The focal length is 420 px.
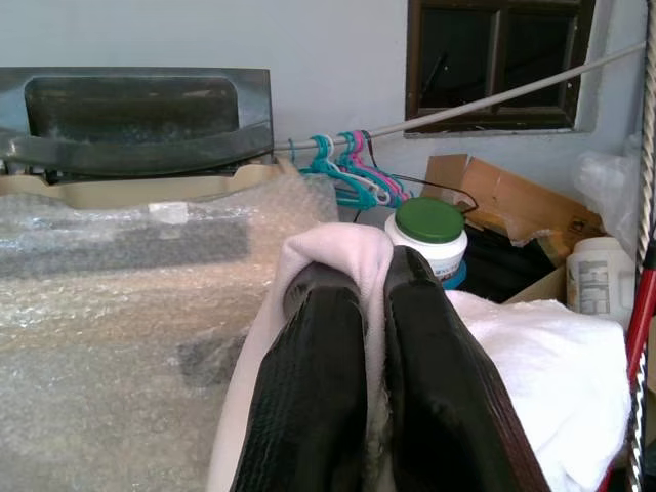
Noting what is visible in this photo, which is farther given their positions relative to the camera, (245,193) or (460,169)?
(460,169)

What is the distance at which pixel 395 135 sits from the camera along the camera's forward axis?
3.143ft

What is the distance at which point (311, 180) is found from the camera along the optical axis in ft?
1.652

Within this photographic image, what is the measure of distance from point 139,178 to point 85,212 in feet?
1.028

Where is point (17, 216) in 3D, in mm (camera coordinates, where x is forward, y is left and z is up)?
(391, 293, 22)

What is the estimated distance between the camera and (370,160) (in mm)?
862

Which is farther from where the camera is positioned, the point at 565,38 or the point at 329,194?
the point at 565,38

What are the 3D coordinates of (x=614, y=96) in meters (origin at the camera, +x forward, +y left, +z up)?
(1.076, -0.743, 0.373)

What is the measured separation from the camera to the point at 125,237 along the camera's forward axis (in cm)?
39.3

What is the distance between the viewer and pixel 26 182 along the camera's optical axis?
644 mm

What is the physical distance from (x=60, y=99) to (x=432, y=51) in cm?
76.8

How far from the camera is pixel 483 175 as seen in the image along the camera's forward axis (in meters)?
0.890

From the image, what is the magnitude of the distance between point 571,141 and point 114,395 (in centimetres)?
116.4

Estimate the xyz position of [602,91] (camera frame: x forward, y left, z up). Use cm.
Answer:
(106.1, -70.1, 38.1)

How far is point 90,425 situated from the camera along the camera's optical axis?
0.357 m

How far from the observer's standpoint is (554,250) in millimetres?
890

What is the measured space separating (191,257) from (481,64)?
91.7cm

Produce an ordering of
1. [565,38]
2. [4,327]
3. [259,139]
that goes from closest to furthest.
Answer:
1. [4,327]
2. [259,139]
3. [565,38]

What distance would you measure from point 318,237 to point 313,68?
871mm

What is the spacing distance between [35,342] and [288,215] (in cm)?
24.7

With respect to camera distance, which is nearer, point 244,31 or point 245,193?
point 245,193

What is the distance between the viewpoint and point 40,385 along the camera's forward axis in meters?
0.346

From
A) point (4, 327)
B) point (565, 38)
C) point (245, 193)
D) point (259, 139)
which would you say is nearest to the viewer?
point (4, 327)
